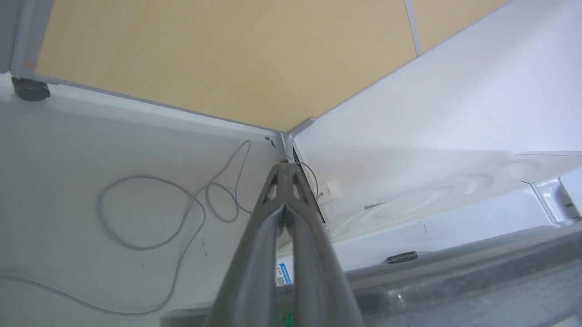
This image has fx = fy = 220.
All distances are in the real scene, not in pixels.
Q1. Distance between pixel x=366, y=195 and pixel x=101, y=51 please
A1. Around 105.9 centimetres

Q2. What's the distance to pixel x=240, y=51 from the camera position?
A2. Around 56.2 centimetres

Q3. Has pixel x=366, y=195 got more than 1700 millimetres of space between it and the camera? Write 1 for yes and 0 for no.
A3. 0

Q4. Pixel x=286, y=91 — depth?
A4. Around 76.7 centimetres

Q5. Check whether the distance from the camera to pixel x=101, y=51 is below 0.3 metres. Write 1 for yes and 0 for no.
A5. 0

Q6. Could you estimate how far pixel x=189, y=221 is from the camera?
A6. Around 65.1 centimetres

